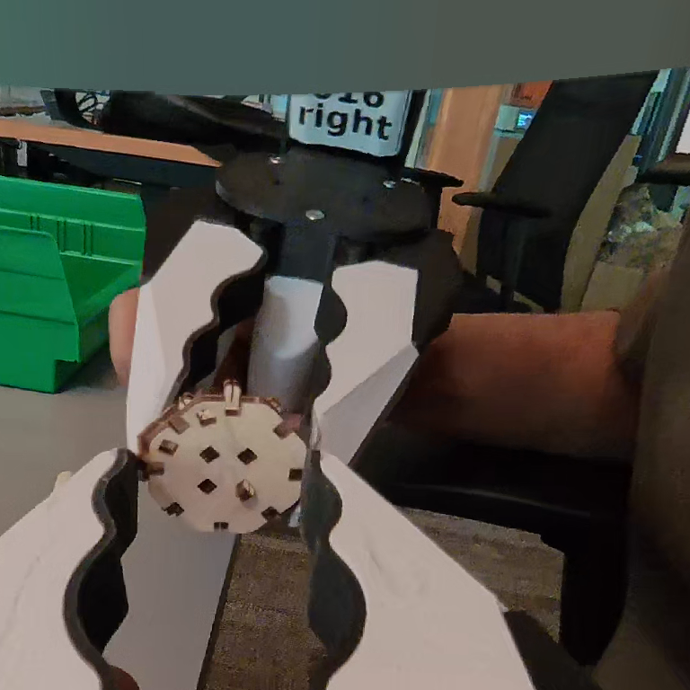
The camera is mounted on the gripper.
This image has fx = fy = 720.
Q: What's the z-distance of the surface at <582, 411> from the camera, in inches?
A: around 15.2 inches
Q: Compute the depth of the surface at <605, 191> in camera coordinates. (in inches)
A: around 156.0 inches
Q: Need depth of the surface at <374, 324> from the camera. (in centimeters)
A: around 20.6 centimeters
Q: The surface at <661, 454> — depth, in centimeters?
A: around 25.0 centimeters
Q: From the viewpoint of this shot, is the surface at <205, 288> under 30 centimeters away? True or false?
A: true
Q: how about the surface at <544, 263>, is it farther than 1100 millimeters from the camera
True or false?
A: true
